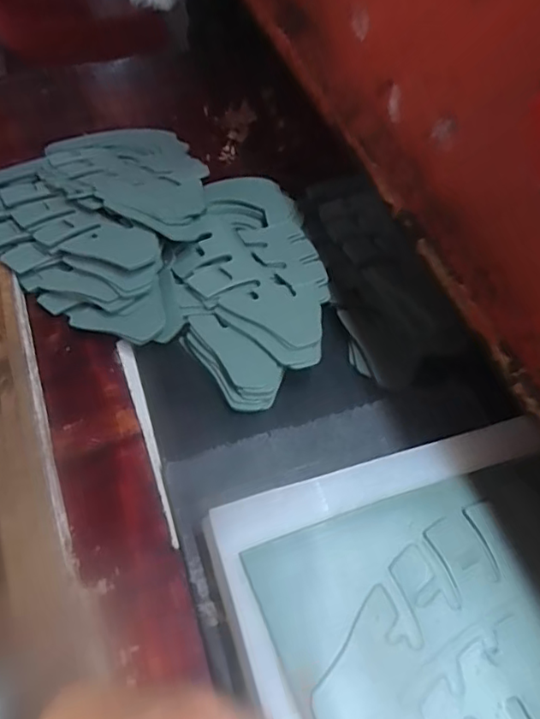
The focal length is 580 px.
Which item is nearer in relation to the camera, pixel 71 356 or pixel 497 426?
pixel 497 426

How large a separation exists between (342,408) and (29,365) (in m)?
0.229

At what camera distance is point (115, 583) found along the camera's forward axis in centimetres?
36.5

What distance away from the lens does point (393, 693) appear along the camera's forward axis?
298 millimetres

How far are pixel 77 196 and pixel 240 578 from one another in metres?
0.318

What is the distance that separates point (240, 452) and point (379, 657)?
6.18 inches

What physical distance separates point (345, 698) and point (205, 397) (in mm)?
211

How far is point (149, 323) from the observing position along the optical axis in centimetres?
43.1

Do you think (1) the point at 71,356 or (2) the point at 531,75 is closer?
(2) the point at 531,75

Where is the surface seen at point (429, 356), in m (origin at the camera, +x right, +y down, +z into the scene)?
(0.122, -0.002, 0.447)

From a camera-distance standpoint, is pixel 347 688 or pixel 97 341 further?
pixel 97 341

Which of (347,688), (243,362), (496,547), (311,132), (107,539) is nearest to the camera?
(347,688)

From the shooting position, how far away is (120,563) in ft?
1.218

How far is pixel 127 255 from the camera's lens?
43.4cm

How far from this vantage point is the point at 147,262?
43.0 cm

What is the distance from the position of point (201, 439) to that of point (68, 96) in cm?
39.3

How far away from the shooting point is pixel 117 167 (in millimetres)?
488

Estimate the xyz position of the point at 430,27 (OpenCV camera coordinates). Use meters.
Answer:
(0.101, -0.210, 0.369)

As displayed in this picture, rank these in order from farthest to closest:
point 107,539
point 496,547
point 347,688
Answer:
1. point 107,539
2. point 496,547
3. point 347,688

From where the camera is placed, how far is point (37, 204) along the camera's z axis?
1.563 feet

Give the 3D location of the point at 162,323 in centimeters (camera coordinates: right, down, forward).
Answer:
(-8.0, -2.7, 43.3)

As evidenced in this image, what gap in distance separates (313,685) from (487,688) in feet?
0.295

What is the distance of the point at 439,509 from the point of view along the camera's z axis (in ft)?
1.164
